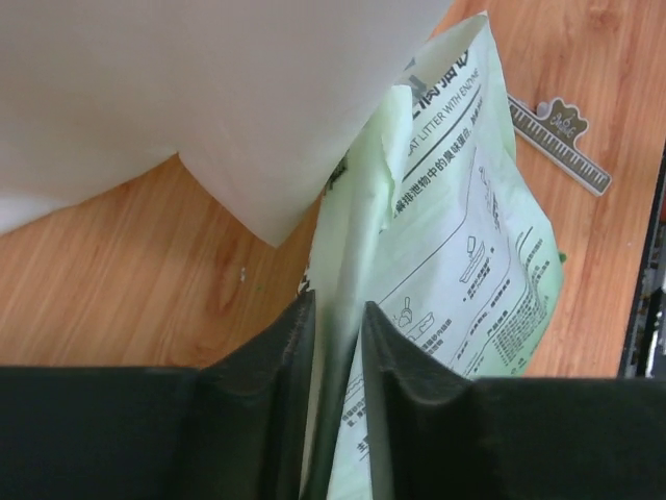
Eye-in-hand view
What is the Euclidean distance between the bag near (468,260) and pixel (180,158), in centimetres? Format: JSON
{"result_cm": 19.1}
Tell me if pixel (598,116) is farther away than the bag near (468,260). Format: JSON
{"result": true}
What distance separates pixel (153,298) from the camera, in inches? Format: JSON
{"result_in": 10.0}
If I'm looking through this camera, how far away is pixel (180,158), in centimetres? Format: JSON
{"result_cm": 26.4}
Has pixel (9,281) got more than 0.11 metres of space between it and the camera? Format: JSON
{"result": true}
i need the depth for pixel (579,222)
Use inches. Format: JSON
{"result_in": 14.7}
